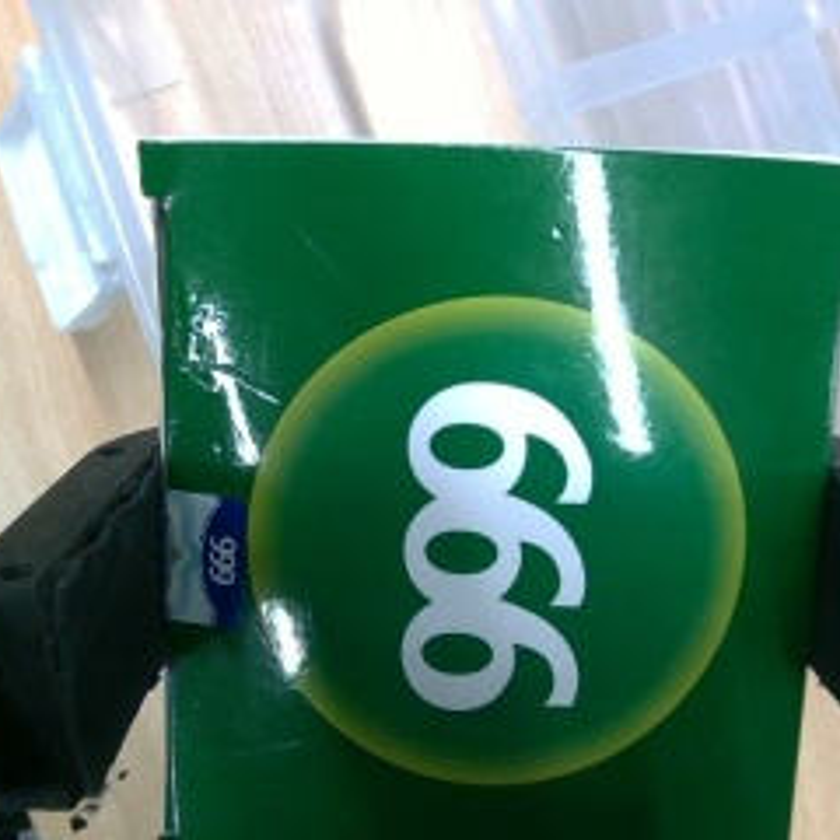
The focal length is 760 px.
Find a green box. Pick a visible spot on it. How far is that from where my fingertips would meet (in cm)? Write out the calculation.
Where the fingertips would meet: at (467, 478), depth ≈ 11.2 cm
Green box: at (498, 341), depth ≈ 8.2 cm
Forward = object depth - fingertip depth = 8.2 - 11.2 = -3.0 cm
Right of the fingertips ≈ 0.1 cm
Down from the fingertips ≈ -1.7 cm
Straight-line distance = √(forward² + right² + down²) = √((-3.0)² + 0.1² + (-1.7)²) = 3.4 cm
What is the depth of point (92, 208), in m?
0.20
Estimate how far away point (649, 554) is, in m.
0.08
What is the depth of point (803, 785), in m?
0.30
